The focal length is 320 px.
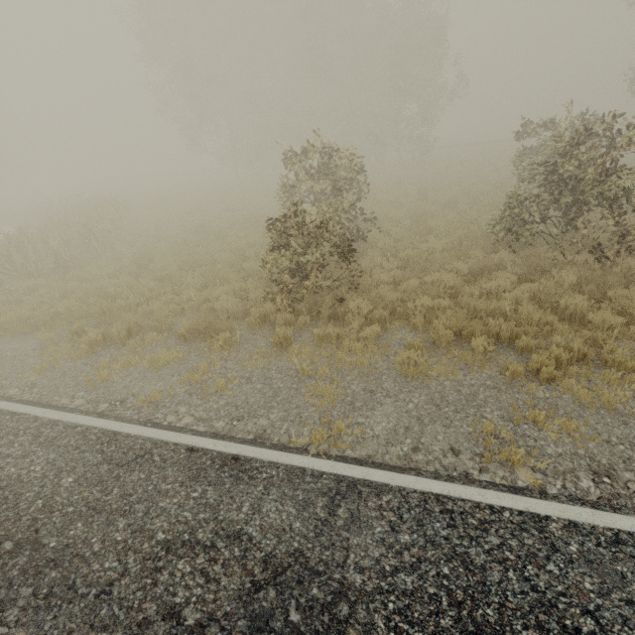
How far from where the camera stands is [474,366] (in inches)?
213

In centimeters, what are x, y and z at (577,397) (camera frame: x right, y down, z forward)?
(378, 116, 461)

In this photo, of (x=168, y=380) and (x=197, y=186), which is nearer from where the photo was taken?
(x=168, y=380)

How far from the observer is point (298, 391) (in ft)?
17.6

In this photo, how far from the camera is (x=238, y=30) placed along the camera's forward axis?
27750 millimetres

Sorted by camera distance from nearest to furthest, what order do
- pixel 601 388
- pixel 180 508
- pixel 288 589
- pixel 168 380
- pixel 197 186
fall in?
pixel 288 589, pixel 180 508, pixel 601 388, pixel 168 380, pixel 197 186

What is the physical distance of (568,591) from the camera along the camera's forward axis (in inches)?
104

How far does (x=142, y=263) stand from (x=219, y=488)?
1057 centimetres

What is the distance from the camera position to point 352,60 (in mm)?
27078

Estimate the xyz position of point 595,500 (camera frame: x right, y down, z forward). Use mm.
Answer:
(2945, 1937, 3359)

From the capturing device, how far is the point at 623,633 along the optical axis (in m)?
2.39

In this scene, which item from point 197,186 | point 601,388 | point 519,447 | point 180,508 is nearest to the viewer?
point 180,508

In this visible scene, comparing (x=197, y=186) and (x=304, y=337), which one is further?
(x=197, y=186)

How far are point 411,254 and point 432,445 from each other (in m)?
6.56

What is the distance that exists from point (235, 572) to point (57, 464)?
10.3 ft

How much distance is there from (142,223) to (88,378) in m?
16.0

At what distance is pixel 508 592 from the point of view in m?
2.66

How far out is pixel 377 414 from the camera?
475 cm

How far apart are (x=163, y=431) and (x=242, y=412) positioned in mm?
1170

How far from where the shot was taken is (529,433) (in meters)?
4.19

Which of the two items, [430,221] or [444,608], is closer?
[444,608]

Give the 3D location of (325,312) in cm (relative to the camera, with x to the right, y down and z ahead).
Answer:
(19, -13, 729)

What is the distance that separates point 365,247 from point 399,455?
8.21m
